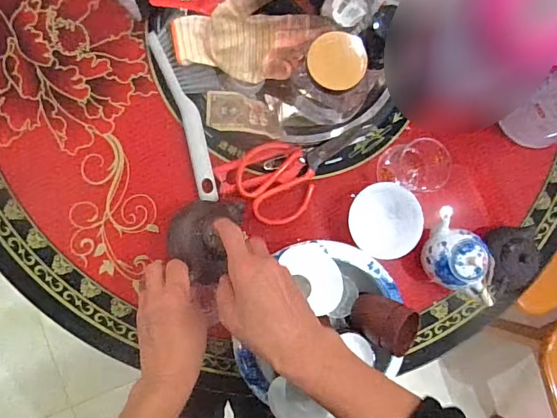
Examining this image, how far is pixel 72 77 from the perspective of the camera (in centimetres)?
55.8

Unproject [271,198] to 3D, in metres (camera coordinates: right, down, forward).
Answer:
(-0.008, -0.014, 0.568)

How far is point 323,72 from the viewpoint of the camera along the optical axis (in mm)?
475

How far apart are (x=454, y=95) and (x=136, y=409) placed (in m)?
0.511

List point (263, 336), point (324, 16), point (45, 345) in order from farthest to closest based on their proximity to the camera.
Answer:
point (45, 345) → point (324, 16) → point (263, 336)

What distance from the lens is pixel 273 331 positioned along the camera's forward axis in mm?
374

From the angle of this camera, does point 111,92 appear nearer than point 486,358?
Yes

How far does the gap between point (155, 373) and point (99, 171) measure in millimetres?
267

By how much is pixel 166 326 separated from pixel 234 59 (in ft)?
1.051

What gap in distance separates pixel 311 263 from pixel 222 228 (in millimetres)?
140

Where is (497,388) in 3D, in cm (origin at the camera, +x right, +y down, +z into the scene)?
(60.4, 49.3, 124.5)

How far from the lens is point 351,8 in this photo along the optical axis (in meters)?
0.510

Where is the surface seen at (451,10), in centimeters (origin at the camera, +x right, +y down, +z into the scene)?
(21.0, -24.1, 54.9)

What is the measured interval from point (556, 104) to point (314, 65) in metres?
0.287

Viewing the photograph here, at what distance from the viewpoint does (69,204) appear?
1.812 ft

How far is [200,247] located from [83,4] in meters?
0.342

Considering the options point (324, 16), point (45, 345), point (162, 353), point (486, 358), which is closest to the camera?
point (162, 353)

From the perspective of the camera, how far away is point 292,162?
1.893ft

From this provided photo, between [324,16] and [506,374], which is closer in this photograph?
[324,16]

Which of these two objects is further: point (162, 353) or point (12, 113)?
point (12, 113)

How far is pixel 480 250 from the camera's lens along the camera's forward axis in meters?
0.540

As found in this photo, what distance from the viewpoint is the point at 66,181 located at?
55.4cm

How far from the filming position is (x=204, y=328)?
1.501ft
